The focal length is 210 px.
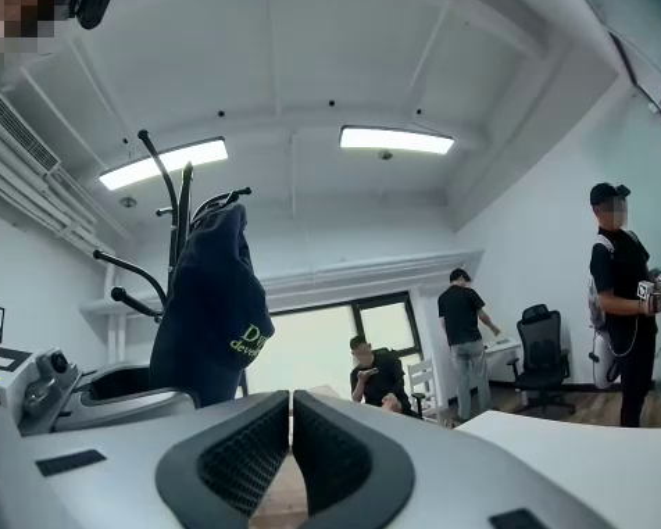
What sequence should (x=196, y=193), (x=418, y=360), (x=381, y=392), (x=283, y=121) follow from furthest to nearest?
(x=418, y=360) → (x=196, y=193) → (x=283, y=121) → (x=381, y=392)

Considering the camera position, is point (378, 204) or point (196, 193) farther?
point (378, 204)

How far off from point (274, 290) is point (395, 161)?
7.869ft

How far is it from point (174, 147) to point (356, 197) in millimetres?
2549

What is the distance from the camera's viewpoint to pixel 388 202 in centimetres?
338.3

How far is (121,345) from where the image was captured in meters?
1.889

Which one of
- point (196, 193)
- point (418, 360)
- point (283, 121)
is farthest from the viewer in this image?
point (418, 360)

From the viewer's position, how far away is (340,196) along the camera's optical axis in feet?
10.530

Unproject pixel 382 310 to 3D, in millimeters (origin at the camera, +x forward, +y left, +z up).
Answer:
(3147, -804, -683)

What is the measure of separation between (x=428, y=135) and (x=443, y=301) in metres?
1.741

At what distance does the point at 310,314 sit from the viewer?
2.925 metres

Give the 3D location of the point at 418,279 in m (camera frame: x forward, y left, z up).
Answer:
(3.087, -1.320, -0.208)

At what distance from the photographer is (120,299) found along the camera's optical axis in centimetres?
19.2

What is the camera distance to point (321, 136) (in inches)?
87.38

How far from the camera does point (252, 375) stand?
2.463 m

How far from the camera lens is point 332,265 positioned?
2.541 metres

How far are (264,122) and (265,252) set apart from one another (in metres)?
1.548

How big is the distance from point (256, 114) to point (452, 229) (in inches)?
132.67

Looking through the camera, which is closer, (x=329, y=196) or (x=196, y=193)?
(x=196, y=193)

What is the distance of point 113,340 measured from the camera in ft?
6.039

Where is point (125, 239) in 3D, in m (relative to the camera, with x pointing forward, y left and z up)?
(2.432, 3.232, 0.519)

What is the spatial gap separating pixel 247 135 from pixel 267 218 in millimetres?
1217
